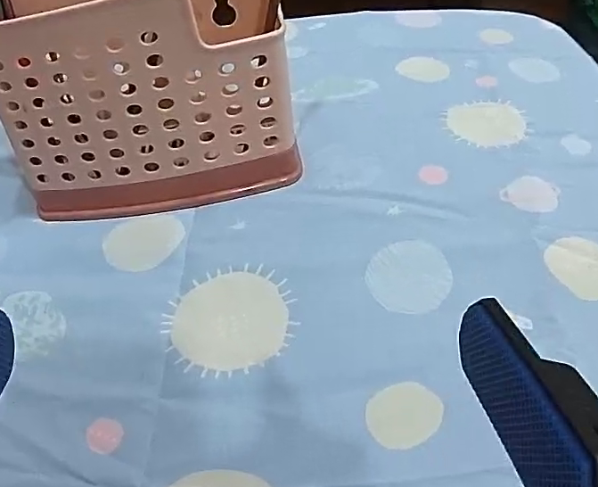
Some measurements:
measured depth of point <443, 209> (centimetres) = 33
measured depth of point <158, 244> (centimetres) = 33
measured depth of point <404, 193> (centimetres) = 34
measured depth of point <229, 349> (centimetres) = 28
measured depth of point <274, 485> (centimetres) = 23
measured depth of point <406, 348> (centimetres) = 27
